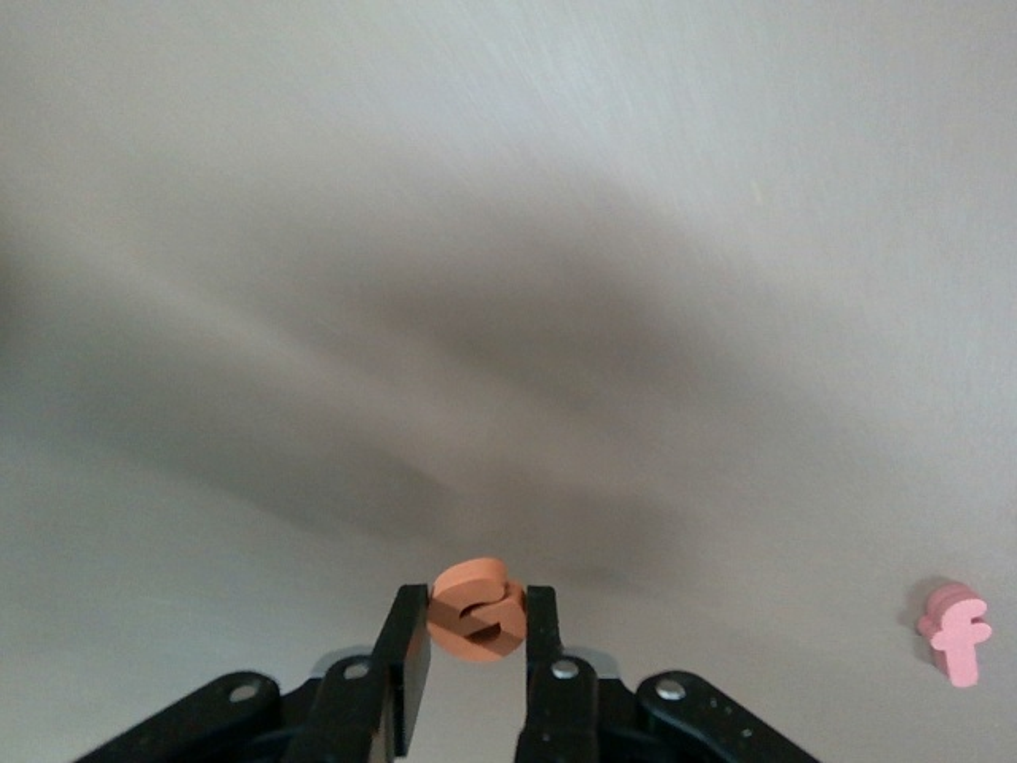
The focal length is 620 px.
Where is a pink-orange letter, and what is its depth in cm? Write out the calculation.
Location: (955, 633)
Endpoints: (932, 650), (984, 619)
Apparent size = sqrt((984 - 932)^2 + (650 - 619)^2) = 61 px
True size: about 1.8 cm
Distance from the camera = focal length * true size / apparent size = 620 * 1.8 / 61 = 18.3 cm
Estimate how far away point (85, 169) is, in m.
0.161
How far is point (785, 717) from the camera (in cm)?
21.1
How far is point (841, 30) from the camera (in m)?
0.141
